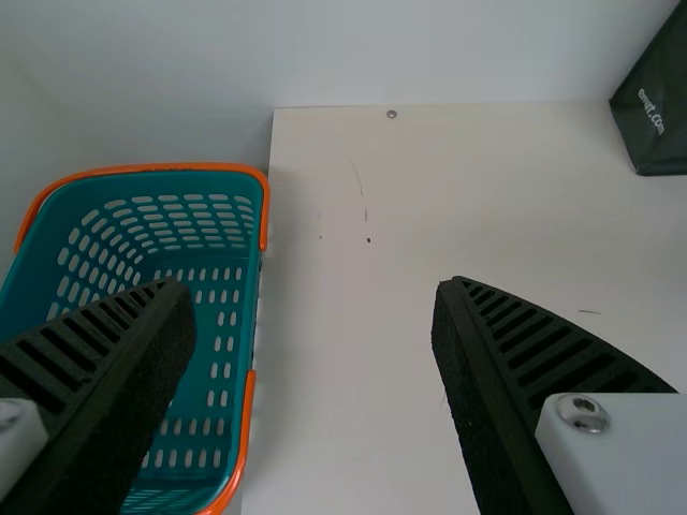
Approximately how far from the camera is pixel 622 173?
1.752 feet

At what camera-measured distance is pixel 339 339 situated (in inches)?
17.38

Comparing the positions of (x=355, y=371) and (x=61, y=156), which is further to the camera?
(x=61, y=156)

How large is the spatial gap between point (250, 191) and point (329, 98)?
18.8 centimetres

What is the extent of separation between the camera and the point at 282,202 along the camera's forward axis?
52.0cm

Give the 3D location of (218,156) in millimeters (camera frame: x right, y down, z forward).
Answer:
(-200, -151, 667)

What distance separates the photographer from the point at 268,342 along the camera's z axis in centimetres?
44.1

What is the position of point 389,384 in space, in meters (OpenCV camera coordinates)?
(0.046, 0.134, 0.420)

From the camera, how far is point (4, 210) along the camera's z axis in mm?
519

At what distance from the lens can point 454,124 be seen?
573 millimetres

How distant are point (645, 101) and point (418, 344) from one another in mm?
413

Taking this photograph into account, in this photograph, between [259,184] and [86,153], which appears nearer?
[259,184]

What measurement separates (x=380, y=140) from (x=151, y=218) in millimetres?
322

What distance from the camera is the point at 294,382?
422mm

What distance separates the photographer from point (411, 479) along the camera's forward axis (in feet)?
1.251

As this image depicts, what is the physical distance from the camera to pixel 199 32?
0.484 m

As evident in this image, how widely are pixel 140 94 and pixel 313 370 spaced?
0.431 metres

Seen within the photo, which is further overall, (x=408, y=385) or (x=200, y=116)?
(x=200, y=116)

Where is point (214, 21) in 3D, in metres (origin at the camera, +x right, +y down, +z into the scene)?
(-0.148, -0.261, 0.473)

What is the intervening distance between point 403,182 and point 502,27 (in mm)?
216

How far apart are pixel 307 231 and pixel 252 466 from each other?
0.255 m
